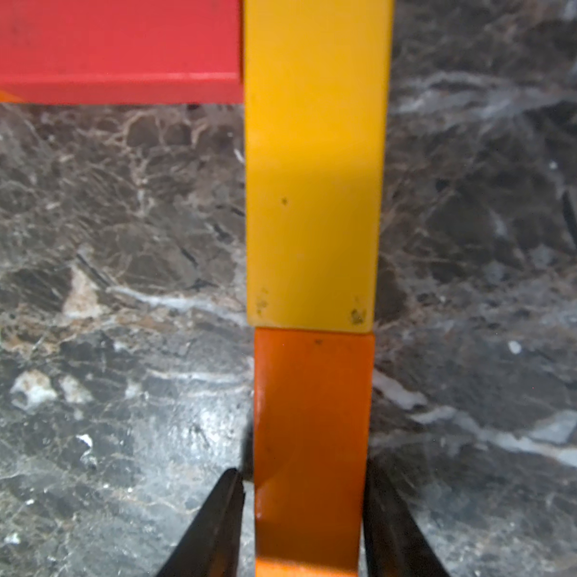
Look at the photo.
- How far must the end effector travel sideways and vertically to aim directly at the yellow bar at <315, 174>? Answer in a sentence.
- The lateral and vertical move bringing the gripper in line with the yellow bar at <315, 174> is 0.3 centimeters to the right and 7.9 centimeters up.
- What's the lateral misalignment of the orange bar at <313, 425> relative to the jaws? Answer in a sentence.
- Relative to the jaws, the side-to-side position of the orange bar at <313, 425> is 0.3 centimeters to the right.
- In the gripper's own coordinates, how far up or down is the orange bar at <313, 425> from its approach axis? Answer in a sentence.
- For the arm to point straight at the orange bar at <313, 425>, its up/down shift in the gripper's own frame is 2.6 centimeters up.
